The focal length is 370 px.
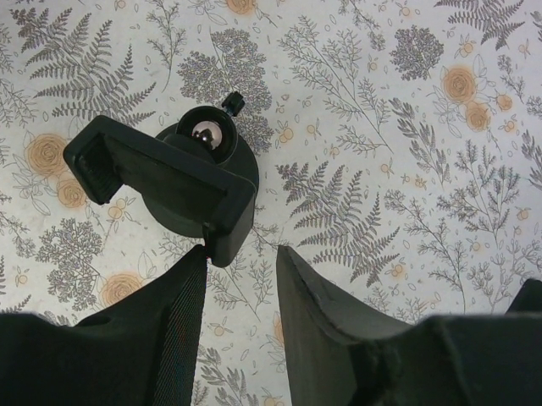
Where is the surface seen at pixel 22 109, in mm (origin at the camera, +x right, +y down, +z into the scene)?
(-229, -86, 320)

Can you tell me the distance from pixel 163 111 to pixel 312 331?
317 mm

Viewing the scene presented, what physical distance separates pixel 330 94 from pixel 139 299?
0.338 meters

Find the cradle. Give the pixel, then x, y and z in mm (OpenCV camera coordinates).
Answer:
[160,179], at (-43, -9, 139)

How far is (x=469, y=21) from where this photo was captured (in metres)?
0.419

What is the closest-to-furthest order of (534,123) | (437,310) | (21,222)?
(21,222) < (437,310) < (534,123)

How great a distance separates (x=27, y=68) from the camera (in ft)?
1.055

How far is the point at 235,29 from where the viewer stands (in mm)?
364

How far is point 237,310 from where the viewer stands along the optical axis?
357 mm

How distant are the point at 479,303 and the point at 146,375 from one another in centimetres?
43.8

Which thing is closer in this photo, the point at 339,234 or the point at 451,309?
the point at 339,234

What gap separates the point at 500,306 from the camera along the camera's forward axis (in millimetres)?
417

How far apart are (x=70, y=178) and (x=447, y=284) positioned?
39.9 centimetres

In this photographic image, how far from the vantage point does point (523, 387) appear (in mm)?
31

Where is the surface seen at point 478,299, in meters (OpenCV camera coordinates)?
(0.225, 0.105, 0.412)

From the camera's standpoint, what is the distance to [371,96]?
1.285 ft

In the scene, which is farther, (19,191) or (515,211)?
(515,211)

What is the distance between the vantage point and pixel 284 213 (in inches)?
14.53
